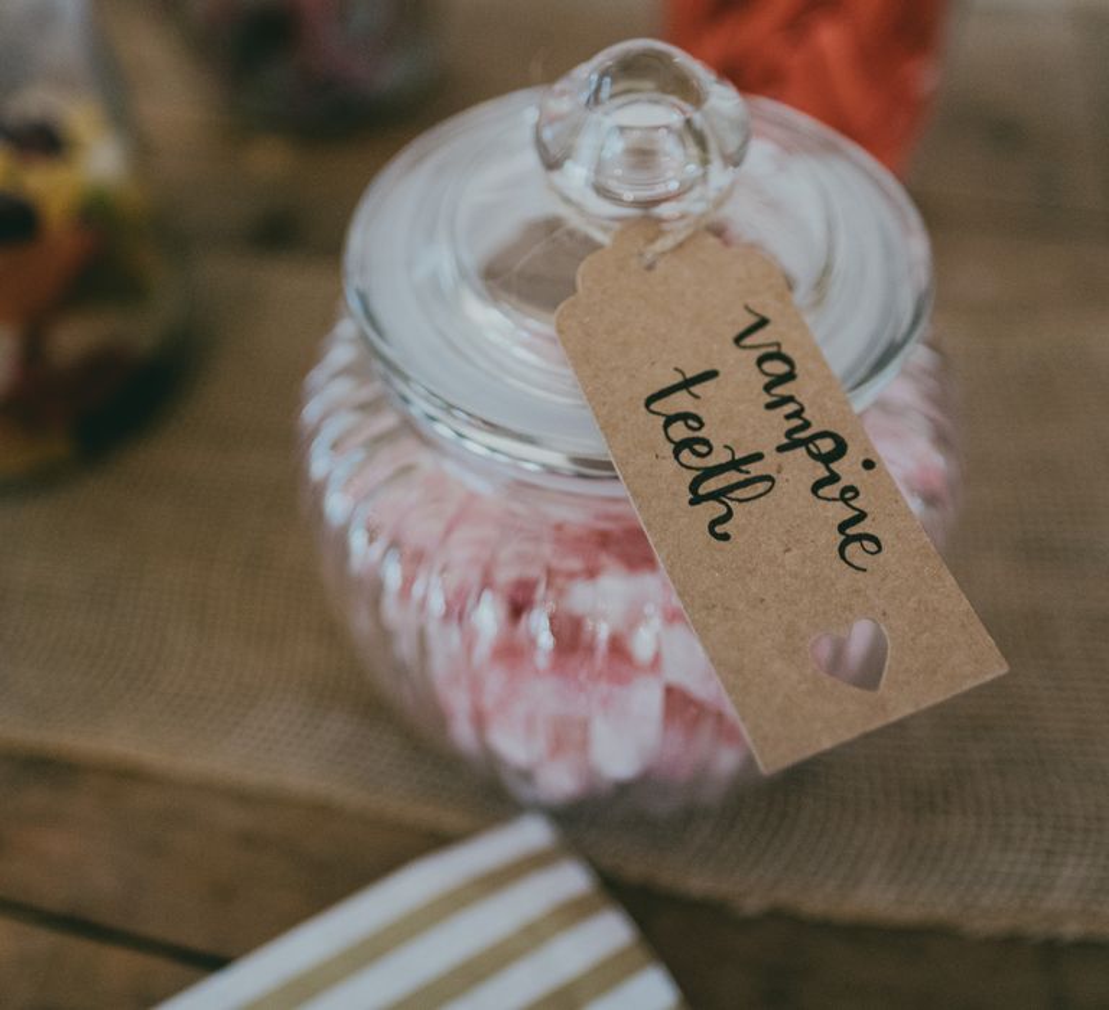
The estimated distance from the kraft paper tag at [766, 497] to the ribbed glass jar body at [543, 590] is 0.056 meters.
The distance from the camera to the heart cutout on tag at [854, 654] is 0.331 meters.
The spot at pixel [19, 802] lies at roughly 0.375 meters from the camera.
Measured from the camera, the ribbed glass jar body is 0.322 meters away.
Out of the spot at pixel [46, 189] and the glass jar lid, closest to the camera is the glass jar lid.
